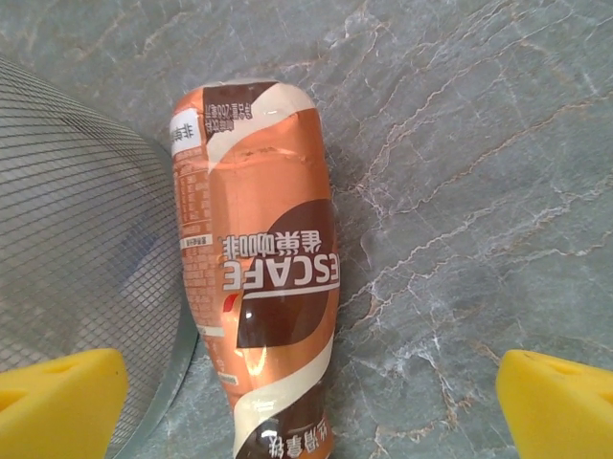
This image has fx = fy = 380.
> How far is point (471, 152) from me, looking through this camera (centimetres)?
Approximately 15.1 centimetres.
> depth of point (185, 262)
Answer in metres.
Estimated at 0.132 metres.
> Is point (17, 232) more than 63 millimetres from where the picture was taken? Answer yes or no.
Yes.
